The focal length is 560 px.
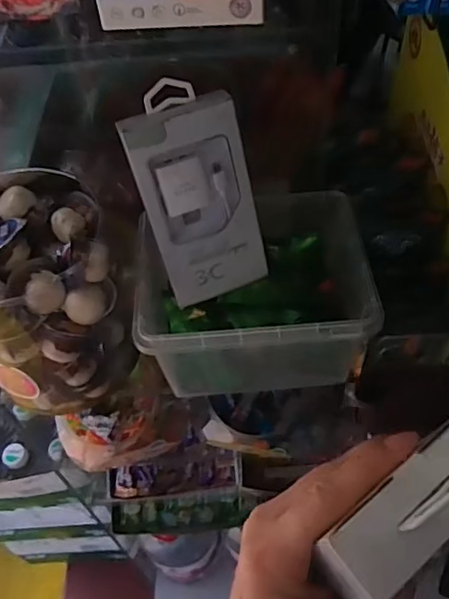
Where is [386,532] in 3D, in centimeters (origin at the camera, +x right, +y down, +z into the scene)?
(6.3, 9.0, 22.1)

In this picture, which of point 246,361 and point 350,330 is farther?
point 246,361

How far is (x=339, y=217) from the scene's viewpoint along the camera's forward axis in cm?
51.9

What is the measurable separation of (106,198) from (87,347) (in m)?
0.16

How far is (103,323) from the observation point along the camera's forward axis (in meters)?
0.49

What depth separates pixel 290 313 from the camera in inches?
20.23

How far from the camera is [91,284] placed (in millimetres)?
455

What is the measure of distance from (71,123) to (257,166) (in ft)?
0.74

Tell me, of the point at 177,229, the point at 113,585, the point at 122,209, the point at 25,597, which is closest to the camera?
the point at 177,229

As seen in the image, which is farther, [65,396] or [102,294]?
[65,396]

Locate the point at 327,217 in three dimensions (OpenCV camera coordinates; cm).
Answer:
(10.0, -8.0, 54.0)

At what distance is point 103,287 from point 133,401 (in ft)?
0.73

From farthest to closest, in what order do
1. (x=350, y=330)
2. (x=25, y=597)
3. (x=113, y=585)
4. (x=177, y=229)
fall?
(x=25, y=597) > (x=113, y=585) > (x=177, y=229) > (x=350, y=330)

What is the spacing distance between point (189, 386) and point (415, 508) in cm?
32.5

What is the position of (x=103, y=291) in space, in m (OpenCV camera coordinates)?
(-0.099, -0.007, 0.466)

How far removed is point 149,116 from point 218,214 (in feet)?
0.34

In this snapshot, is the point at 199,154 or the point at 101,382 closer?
the point at 199,154

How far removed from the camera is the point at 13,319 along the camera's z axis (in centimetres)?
45.6

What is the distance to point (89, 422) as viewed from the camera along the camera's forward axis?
599 mm

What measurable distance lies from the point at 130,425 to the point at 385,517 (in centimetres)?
40.6

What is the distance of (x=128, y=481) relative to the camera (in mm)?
819

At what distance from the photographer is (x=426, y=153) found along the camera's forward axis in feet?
1.75

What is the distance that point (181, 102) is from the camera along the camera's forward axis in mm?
437
